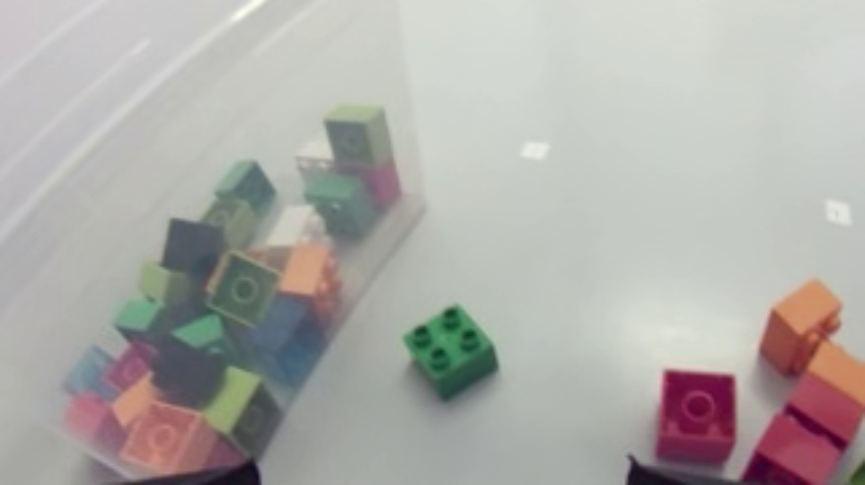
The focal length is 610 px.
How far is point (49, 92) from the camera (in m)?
0.271
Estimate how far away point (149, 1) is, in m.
0.309
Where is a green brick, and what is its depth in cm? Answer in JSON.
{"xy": [451, 348], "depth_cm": 27.5}
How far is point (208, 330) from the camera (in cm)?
22.8
